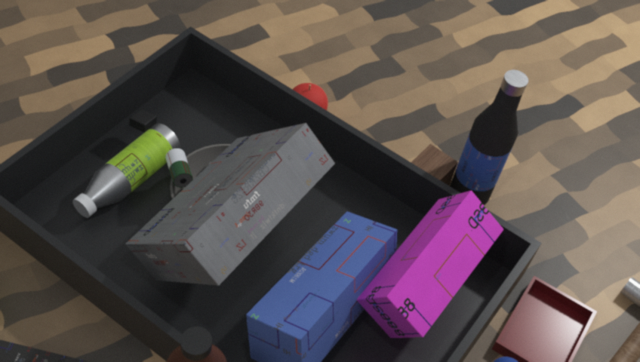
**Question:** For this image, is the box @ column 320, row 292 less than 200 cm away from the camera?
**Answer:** yep

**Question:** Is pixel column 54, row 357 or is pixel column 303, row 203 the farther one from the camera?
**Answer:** pixel column 303, row 203

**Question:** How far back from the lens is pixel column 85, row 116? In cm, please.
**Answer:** 114.2 cm

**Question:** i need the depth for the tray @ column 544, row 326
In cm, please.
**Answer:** 108.8 cm

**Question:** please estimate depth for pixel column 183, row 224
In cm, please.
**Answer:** 93.4 cm

